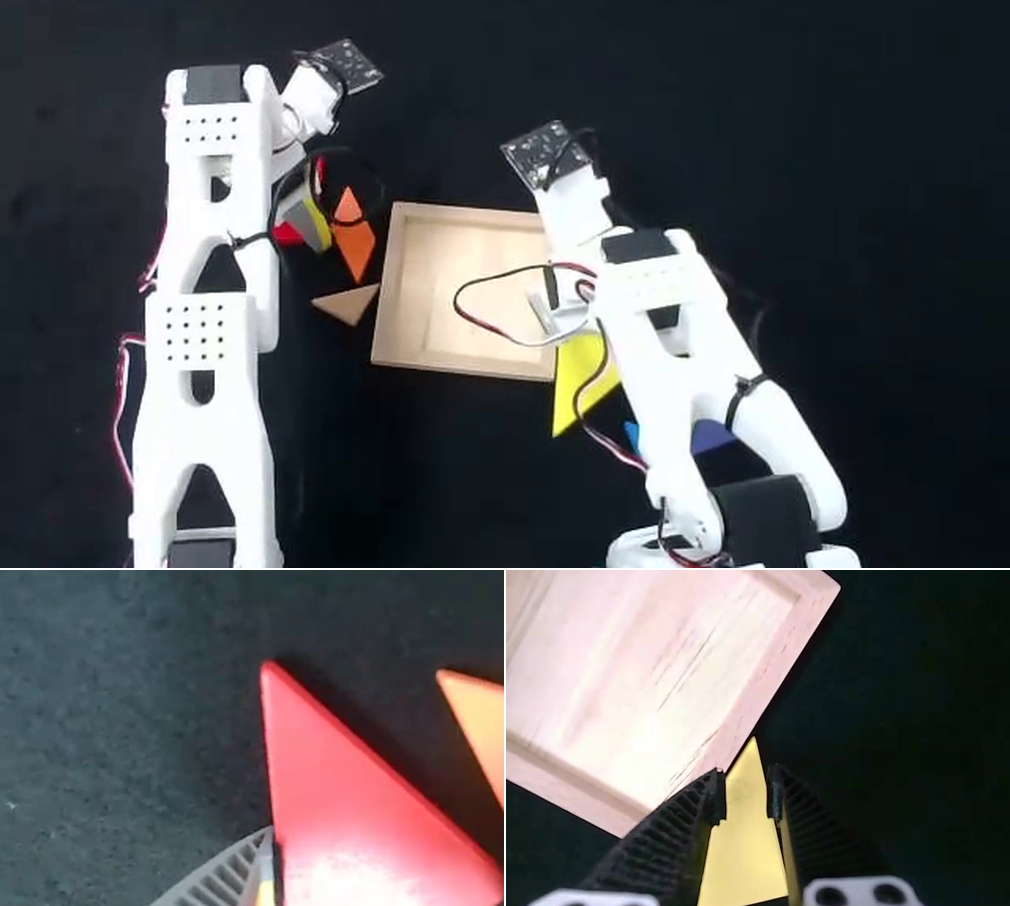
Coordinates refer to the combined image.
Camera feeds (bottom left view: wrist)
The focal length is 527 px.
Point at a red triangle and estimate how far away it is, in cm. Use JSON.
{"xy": [359, 886], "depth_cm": 12.0}
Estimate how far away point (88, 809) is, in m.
0.118
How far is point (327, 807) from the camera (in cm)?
11.3
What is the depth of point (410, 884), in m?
0.118
